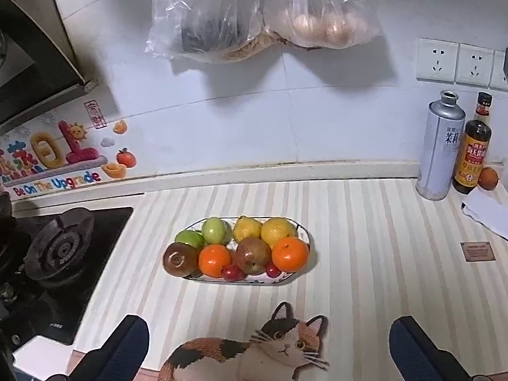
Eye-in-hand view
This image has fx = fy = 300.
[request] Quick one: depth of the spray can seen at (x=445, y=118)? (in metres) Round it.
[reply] 0.47
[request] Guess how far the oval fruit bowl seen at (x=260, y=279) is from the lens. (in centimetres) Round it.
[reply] 54
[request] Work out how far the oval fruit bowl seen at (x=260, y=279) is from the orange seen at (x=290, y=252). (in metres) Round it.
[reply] 0.08
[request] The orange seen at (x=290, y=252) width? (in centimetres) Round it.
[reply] 6
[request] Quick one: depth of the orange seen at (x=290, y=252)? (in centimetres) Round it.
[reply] 50
